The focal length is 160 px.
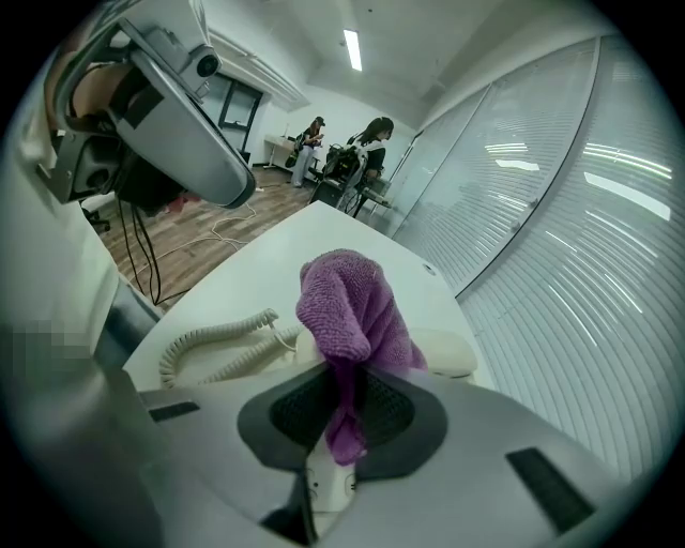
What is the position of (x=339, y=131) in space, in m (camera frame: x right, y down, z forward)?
(-0.095, -3.554, 3.186)

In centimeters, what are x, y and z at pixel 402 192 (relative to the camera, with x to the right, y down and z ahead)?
(79.0, -111.0, 193.8)

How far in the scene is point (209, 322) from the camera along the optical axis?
0.145 meters

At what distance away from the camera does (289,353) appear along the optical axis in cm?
16.1

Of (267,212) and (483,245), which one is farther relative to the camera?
(267,212)

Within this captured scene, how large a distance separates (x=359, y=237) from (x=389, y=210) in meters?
1.990

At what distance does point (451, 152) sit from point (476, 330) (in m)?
1.451

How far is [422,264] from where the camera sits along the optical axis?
62.9 centimetres

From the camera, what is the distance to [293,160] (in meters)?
3.038

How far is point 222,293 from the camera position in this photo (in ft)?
0.581

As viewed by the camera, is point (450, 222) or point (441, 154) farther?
point (441, 154)

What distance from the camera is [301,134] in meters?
2.741

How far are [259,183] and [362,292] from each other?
3349 millimetres

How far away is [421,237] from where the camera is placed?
101.9 cm

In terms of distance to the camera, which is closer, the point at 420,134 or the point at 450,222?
the point at 450,222

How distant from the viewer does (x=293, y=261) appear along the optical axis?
286 millimetres

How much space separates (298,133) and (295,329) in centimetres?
495.6
